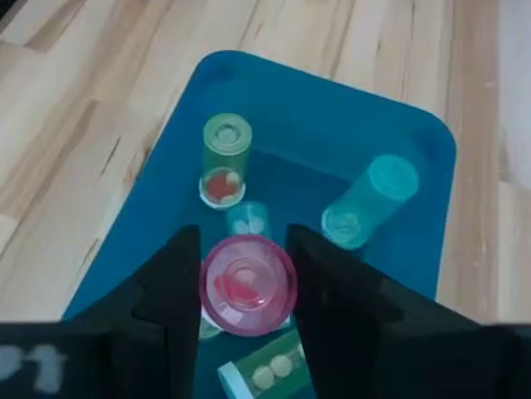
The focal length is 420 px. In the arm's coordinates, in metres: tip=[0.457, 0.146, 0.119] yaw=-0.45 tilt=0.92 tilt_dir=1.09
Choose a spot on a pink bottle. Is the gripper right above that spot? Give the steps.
Pink bottle: at (249, 272)
Spot straight below the gripper: (249, 244)
Gap right in the picture ≈ -0.001 m
Gap up in the picture ≈ -0.012 m
Picture right, in the arm's axes = (cos(yaw), sin(yaw)) = (cos(-0.45), sin(-0.45)) = (0.900, -0.435)
Picture up, in the arm's axes = (-sin(yaw), cos(yaw)) = (0.435, 0.900)
Move = gap right × picture right + gap up × picture up = -0.001 × (0.900, -0.435) + (-0.012) × (0.435, 0.900) = (-0.006, -0.010) m
Goal = tip + move = (0.457, 0.146) + (-0.006, -0.010) = (0.451, 0.136) m
Distance to move = √((-0.006)² + (-0.010)²) = 0.012 m
Lined up (within 0.02 m)? 0.012 < 0.02, so yes
